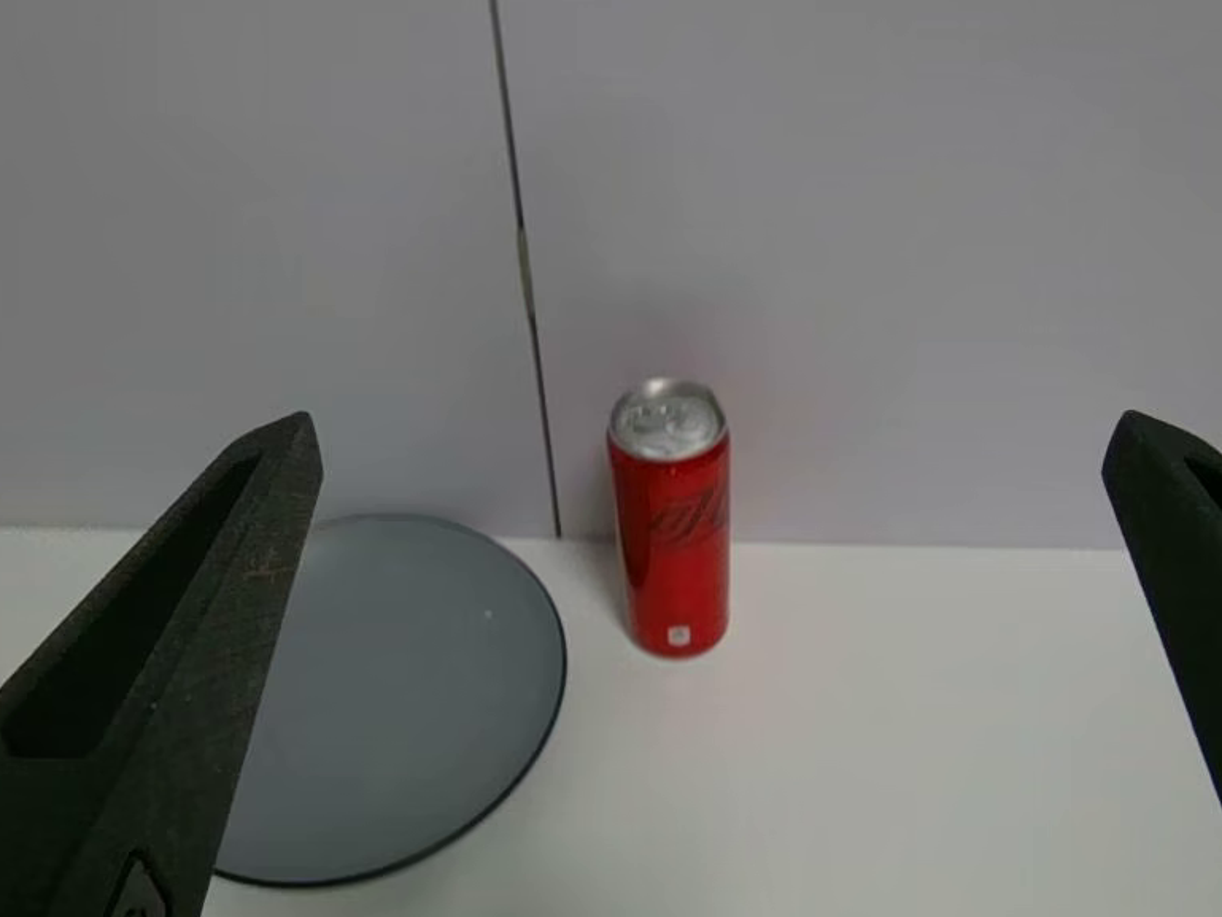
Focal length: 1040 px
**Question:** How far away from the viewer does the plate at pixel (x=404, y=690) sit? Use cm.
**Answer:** about 55.1 centimetres

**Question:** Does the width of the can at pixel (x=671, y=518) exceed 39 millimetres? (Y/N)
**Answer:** Y

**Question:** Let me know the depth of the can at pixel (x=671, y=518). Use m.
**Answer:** about 0.482 metres

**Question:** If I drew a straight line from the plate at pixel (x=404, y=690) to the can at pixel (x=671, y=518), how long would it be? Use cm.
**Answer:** about 18.0 centimetres

